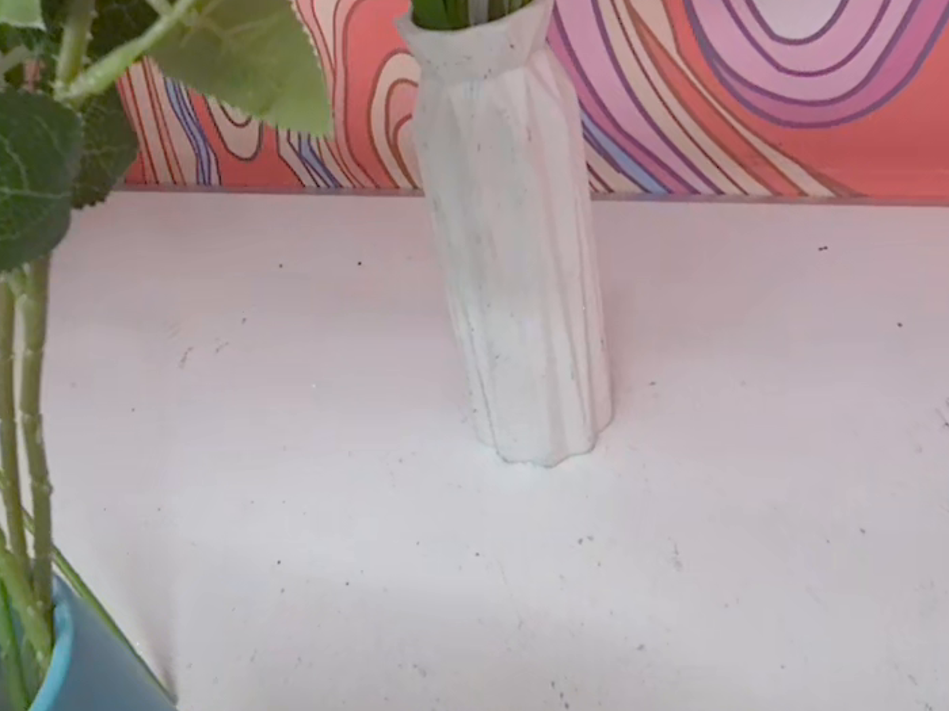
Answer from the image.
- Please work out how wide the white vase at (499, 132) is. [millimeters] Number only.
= 74
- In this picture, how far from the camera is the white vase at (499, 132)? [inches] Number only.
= 16.1
